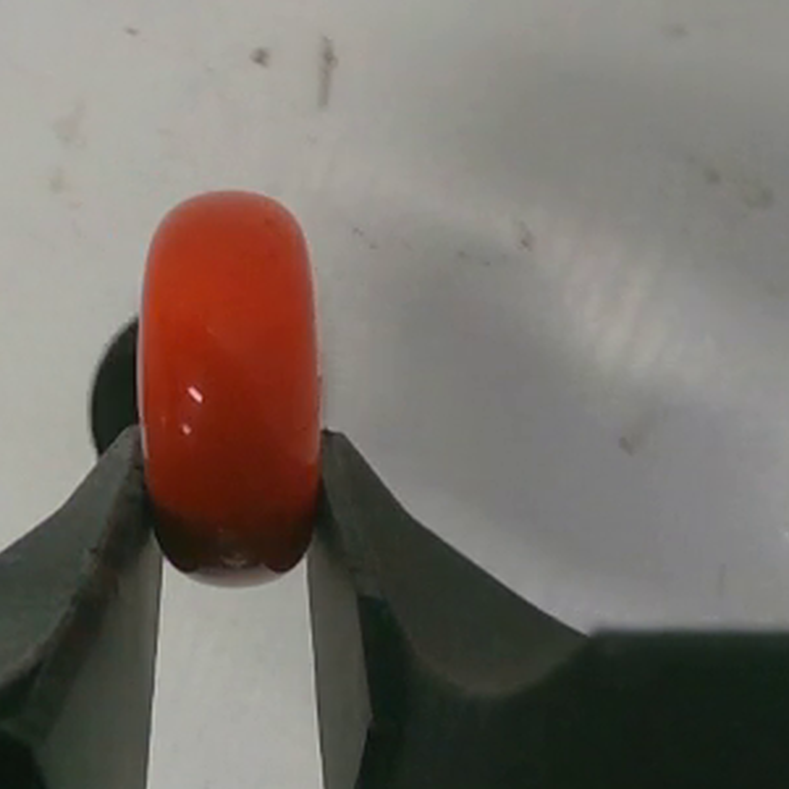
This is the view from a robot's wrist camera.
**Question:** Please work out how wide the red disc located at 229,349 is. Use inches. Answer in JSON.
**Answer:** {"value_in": 0.8}

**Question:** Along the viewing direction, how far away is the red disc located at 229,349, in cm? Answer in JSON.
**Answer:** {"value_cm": 10.8}

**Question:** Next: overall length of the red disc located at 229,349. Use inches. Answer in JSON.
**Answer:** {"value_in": 1.8}

